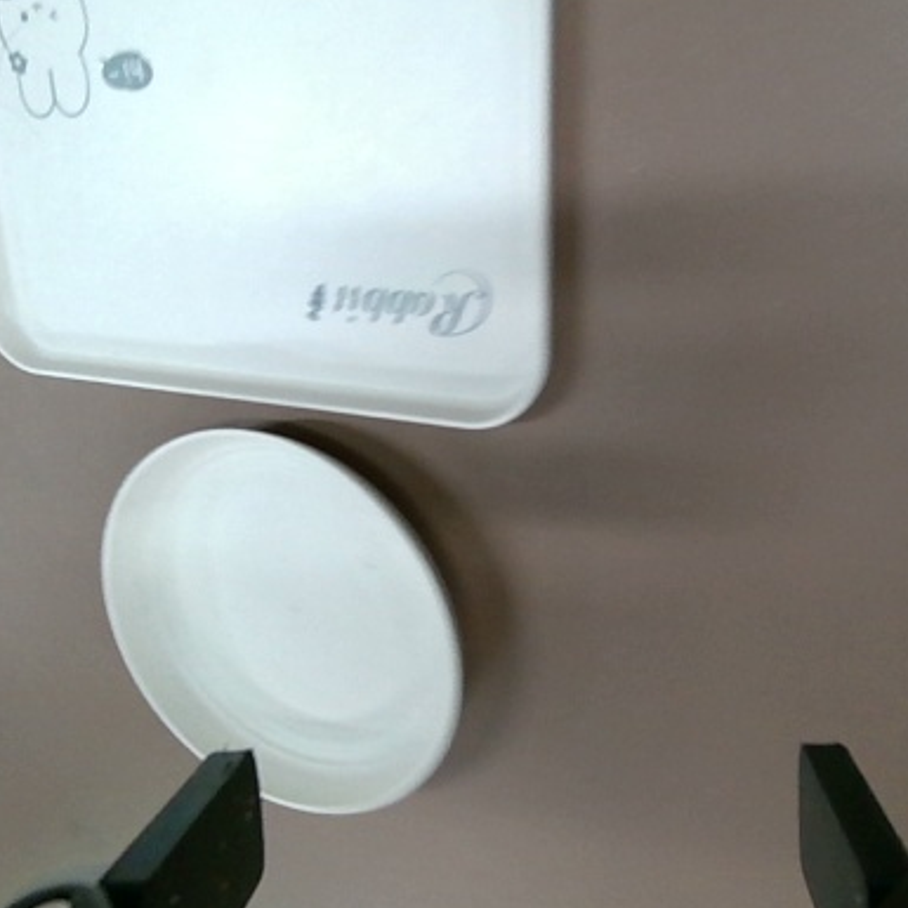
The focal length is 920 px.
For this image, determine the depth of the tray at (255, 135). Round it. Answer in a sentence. From where the picture was taken, the tray is about 38 centimetres away.
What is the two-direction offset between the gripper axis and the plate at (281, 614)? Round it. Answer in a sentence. The in-plane displacement from the gripper axis to the plate at (281, 614) amounts to 14 centimetres left and 7 centimetres down.
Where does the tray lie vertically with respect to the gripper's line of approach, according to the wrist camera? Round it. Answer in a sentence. The up/down move of the end effector in its own frame that lines it up with the tray is 16 centimetres up.
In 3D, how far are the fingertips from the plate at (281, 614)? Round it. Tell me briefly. Distance from the fingertips to the plate: 33 centimetres.
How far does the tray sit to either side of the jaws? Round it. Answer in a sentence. The side offset from the fingertips to the tray works out to 13 centimetres left.
